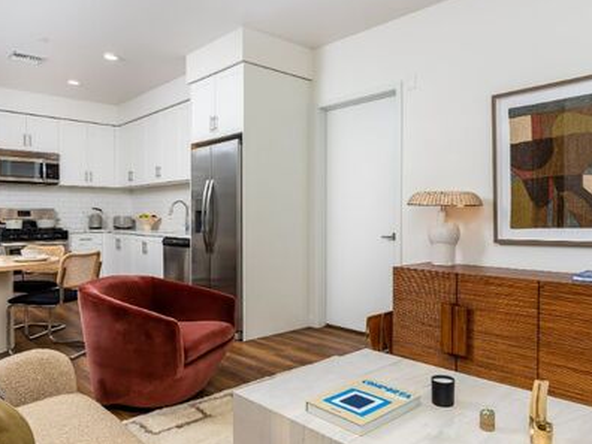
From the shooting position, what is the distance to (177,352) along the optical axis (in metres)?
2.38

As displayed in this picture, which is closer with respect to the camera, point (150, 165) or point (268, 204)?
point (268, 204)

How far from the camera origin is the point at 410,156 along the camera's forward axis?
3659mm

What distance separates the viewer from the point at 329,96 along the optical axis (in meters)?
4.31

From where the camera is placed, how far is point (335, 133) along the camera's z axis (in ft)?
14.3

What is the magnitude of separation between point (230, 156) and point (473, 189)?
80.6 inches

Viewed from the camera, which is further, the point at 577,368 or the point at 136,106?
the point at 136,106

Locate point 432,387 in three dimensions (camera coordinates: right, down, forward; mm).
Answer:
(469, 569, 1542)

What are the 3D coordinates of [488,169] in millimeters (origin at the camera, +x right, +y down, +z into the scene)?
(1335, -359, 3179)

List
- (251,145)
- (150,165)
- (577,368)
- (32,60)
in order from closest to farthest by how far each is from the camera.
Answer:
(577,368) → (251,145) → (32,60) → (150,165)

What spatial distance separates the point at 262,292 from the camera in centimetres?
413

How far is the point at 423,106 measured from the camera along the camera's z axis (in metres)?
3.57

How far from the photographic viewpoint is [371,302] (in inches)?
159

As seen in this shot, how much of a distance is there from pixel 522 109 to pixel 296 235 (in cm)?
218

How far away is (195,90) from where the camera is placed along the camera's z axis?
463 cm

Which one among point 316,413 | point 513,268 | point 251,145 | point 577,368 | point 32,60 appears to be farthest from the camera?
point 32,60

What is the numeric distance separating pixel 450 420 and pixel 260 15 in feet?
11.0

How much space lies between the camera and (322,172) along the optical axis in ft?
14.5

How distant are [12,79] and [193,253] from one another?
3135mm

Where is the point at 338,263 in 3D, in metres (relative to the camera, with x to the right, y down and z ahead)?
(0.40, 0.39, 4.31)

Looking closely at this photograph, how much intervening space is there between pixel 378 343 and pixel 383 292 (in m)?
0.79

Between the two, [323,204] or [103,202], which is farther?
[103,202]

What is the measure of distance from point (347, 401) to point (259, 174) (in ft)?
9.35
